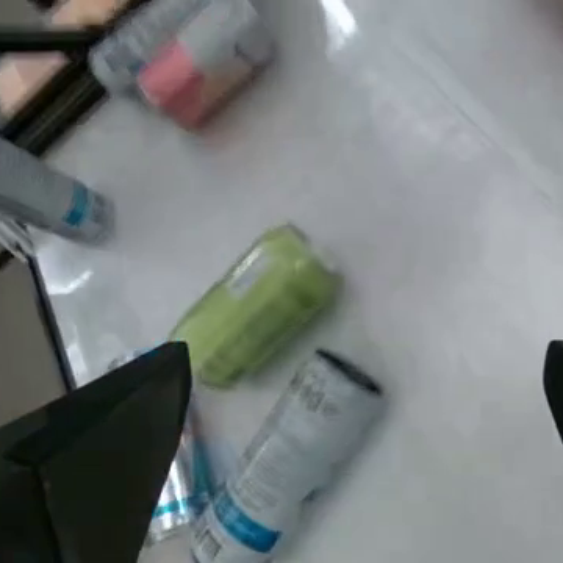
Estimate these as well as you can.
From the jaws, how far left or right is the can at pixel (329,407)? Report lengths in meters. Number only. Positive means right. -0.009
How much more forward travel do the fingers need to be level with the can at pixel (329,407)? Report lengths in meters. Number only. 0.173
State the up/down offset of the can at pixel (329,407) from the gripper's pointing line in the gripper's own frame. Report lengths in meters. Number only. Count down as positive. 0.128
